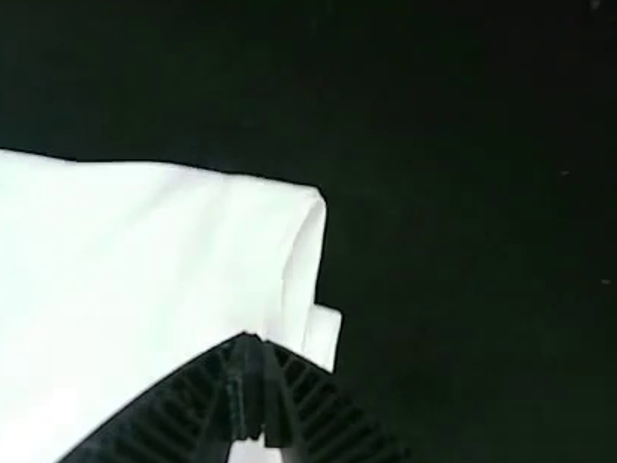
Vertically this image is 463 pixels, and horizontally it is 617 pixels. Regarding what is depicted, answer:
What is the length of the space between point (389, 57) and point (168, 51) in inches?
2.72

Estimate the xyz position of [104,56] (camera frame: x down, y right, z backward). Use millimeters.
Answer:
(-54, -64, -212)

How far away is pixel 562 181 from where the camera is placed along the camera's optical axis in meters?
0.211

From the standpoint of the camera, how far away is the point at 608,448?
0.196 metres

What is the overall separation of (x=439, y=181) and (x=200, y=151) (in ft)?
0.240

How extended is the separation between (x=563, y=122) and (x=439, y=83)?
4.0 centimetres

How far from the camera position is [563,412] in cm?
19.7

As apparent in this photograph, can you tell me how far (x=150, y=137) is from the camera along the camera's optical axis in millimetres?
208

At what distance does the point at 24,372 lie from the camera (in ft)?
0.628

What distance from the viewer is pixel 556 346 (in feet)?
0.659

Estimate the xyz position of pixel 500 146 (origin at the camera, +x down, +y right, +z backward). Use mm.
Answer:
(-26, 59, -212)

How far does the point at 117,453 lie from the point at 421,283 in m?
0.124

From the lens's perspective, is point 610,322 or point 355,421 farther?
point 610,322

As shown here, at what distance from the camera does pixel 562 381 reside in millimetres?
199

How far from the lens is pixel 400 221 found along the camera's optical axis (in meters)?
0.206

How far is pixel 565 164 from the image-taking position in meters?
0.212

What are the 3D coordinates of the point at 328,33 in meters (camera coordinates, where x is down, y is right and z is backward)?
(-0.062, 0.006, -0.217)

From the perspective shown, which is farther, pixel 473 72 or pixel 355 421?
pixel 473 72
